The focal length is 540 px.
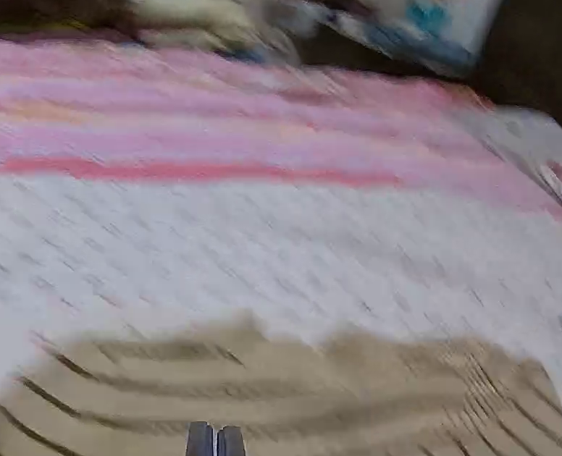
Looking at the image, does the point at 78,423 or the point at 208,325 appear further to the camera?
the point at 208,325

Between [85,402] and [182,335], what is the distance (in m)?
0.085

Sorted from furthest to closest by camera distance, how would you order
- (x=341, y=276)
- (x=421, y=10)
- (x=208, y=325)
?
(x=421, y=10), (x=341, y=276), (x=208, y=325)

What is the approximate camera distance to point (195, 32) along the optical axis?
5.173 ft

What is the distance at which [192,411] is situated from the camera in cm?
29.7

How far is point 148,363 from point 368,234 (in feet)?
1.101

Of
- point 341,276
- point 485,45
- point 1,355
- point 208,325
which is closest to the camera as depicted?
point 1,355

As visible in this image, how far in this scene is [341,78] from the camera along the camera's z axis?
128.6 centimetres

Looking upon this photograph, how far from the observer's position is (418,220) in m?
0.670

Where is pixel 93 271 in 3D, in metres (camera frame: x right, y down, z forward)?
(-0.145, 0.032, 0.401)

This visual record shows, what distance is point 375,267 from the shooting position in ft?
1.753

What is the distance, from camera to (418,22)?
1.946m

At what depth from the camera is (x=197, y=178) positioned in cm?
59.6

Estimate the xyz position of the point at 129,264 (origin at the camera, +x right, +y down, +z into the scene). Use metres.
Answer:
(-0.122, 0.028, 0.425)

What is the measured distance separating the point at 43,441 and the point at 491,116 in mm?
1212

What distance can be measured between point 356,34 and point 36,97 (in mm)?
1371

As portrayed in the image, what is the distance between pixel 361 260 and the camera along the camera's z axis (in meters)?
0.538

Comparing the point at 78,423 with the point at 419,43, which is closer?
the point at 78,423

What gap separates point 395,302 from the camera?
1.605 ft

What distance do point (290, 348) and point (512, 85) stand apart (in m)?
1.428

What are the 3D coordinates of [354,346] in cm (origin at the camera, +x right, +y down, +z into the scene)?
(5.5, 8.6, 38.8)

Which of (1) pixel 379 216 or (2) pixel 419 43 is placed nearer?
(1) pixel 379 216

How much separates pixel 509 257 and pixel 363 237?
231 millimetres
